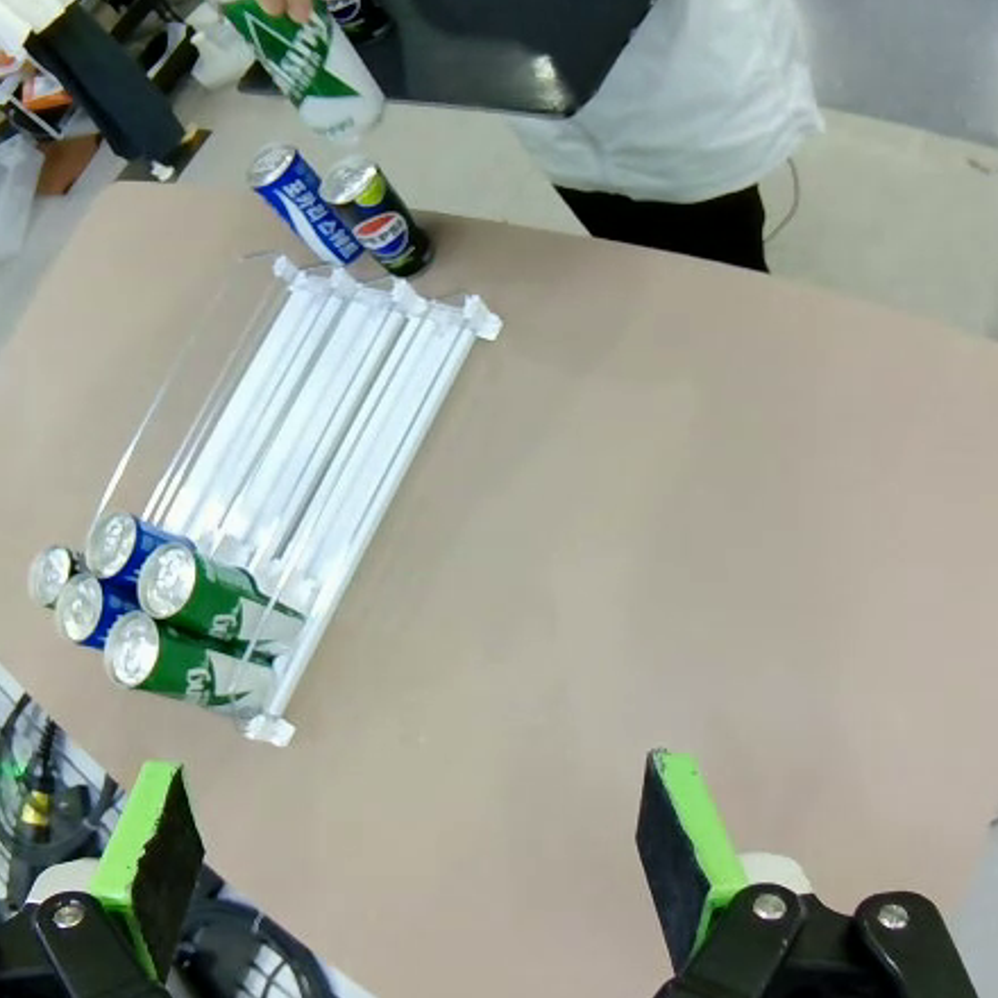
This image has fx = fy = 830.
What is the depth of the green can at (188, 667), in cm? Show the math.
Actual span: about 4.1 cm
Edges: (176, 697), (199, 642)
Span in the image = sqrt((199 - 176)^2 + (697 - 642)^2) = 60 px
Depth = focal length * actual span / span in the image = 830 * 4.1 / 60 = 56.7 cm
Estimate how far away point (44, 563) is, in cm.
62.3
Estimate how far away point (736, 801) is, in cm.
46.7
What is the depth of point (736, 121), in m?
0.666
